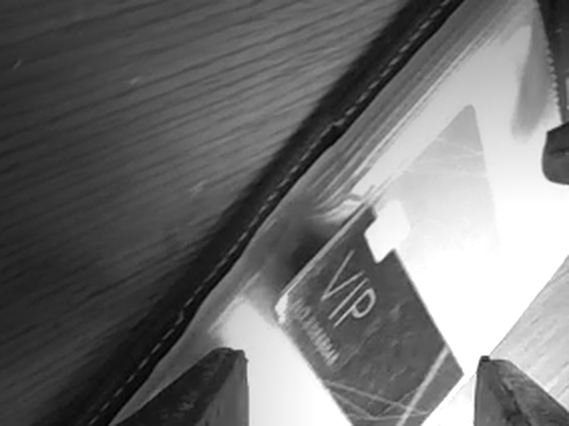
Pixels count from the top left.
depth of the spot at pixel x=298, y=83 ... 15 cm
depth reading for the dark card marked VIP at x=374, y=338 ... 18 cm
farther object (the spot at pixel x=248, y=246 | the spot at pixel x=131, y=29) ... the spot at pixel x=248, y=246
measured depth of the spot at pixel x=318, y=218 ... 15 cm
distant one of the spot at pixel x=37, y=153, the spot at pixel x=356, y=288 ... the spot at pixel x=356, y=288
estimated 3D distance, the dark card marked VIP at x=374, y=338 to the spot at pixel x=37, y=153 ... 9 cm
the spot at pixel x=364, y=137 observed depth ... 15 cm
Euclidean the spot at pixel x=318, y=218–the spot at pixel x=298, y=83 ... 2 cm
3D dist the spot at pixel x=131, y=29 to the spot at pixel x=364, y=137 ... 5 cm
